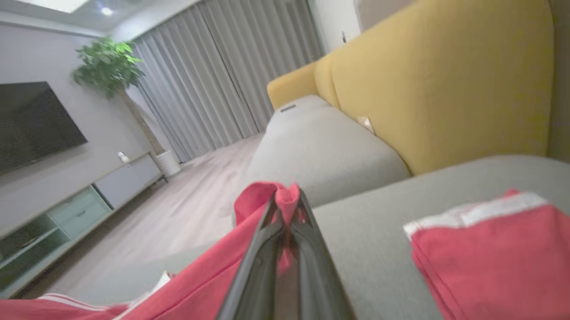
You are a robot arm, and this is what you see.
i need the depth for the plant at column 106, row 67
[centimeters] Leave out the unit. 267.2
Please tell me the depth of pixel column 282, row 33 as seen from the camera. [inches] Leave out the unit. 125.8
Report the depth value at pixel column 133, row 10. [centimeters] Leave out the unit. 310.0
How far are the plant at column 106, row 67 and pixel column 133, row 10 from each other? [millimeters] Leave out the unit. 1152
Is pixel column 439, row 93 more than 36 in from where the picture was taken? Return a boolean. False
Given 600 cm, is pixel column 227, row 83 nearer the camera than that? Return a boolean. True
